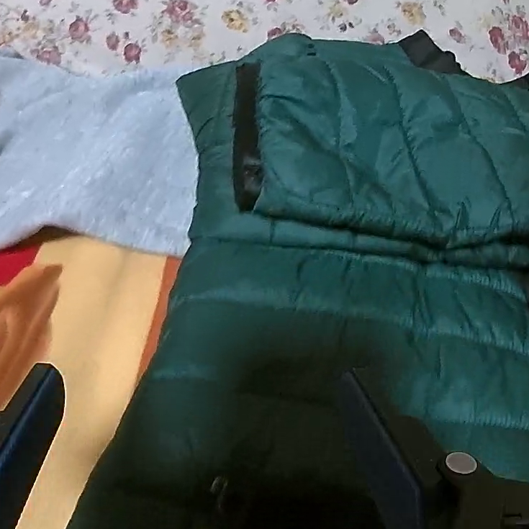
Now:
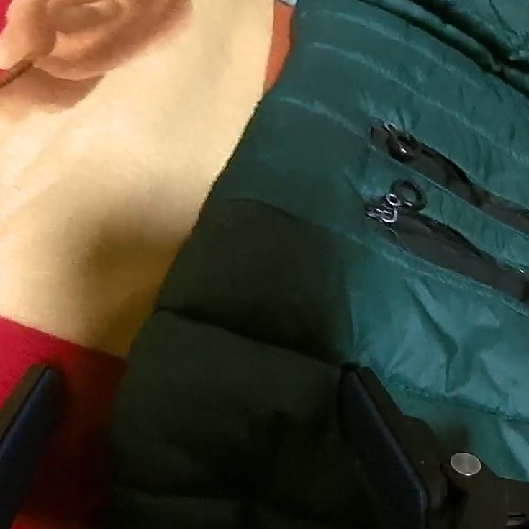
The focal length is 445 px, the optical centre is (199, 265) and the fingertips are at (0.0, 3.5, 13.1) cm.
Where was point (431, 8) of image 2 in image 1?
[333, 227]
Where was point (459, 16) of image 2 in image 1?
[366, 227]
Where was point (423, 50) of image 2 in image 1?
[316, 303]
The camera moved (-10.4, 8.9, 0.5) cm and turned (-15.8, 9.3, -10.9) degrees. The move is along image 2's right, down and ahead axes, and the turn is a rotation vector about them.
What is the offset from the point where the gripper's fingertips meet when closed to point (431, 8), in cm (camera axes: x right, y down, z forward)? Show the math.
Same point in image 1: (333, 227)
Lens distortion: too large to triangulate
Estimated depth ≈ 21.9 cm
Right of the camera ≈ 14.7 cm
Down from the camera ≈ -16.2 cm
From the fingertips = (right, down, depth) - fingertips = (14.7, -16.2, 21.9) - (0.0, 3.5, 13.1) = (14.7, -19.7, 8.8) cm
Would closing now pinch that exact spot? no
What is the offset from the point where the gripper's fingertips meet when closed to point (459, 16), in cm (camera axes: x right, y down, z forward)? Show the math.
Same point in image 1: (366, 227)
Lens distortion: too large to triangulate
Estimated depth ≈ 21.3 cm
Right of the camera ≈ 16.4 cm
Down from the camera ≈ -15.7 cm
From the fingertips = (right, down, depth) - fingertips = (16.4, -15.7, 21.3) - (0.0, 3.5, 13.1) = (16.4, -19.2, 8.2) cm
Would closing now pinch that exact spot? no
